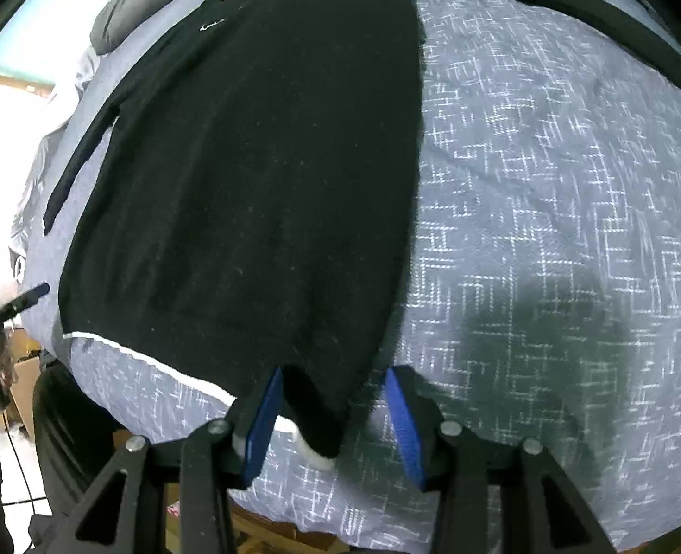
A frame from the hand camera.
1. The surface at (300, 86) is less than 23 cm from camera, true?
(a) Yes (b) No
(a)
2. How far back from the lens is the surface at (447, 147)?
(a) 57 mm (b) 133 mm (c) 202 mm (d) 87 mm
(b)
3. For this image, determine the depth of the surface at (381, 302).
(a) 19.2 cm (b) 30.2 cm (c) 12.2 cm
(c)
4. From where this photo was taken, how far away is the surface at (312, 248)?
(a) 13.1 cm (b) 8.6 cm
(a)
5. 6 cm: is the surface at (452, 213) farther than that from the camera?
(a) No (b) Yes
(b)
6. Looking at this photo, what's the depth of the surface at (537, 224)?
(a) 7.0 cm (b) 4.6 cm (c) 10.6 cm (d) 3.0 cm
(c)
